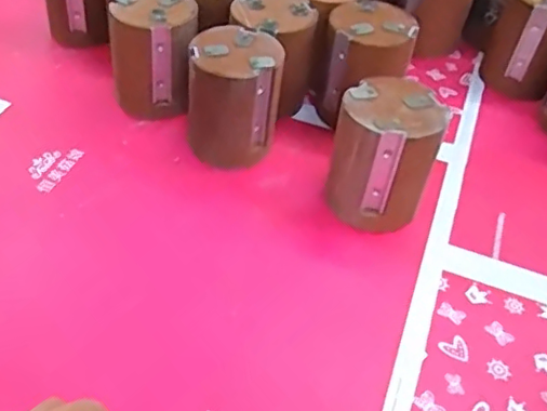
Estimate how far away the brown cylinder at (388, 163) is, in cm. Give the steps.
Endpoints: (407, 78), (350, 226)
Actual size ≈ 12.9 cm
Size in the image = √((407 - 350)² + (226 - 78)²) = 159 px
Focal length ≈ 620 px
Depth = focal length × actual size / size in the image = 620 × 12.9 / 159 = 50.3 cm
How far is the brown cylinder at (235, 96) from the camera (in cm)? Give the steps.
Endpoints: (235, 25), (235, 168)
Actual size ≈ 12.8 cm
Size in the image = 168 - 25 = 143 px
Depth = focal length × actual size / size in the image = 620 × 12.8 / 143 = 55.5 cm
